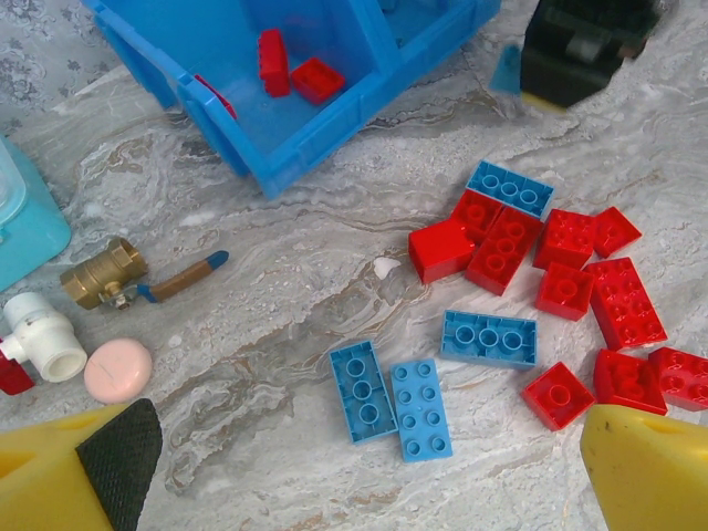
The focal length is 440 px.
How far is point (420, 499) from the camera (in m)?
0.282
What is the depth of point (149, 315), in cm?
36.1
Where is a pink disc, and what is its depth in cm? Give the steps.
Location: (116, 373)
Edges: (84, 371), (151, 371)
Apparent span = 151 - 84 = 67 px
Real span ≈ 4.9 cm
Depth = focal length · real span / apparent span = 440 · 4.9 / 67 = 32.2 cm
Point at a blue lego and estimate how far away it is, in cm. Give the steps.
Location: (367, 408)
Edges: (347, 346), (376, 437)
Apparent span = √((376 - 347)² + (437 - 346)²) = 96 px
Real span ≈ 6.3 cm
Depth = focal length · real span / apparent span = 440 · 6.3 / 96 = 28.9 cm
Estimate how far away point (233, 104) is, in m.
0.450
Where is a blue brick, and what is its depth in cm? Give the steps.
Location: (424, 431)
Edges: (412, 362), (428, 459)
Apparent span = √((428 - 412)² + (459 - 362)²) = 98 px
Real span ≈ 6.2 cm
Depth = focal length · real span / apparent span = 440 · 6.2 / 98 = 27.8 cm
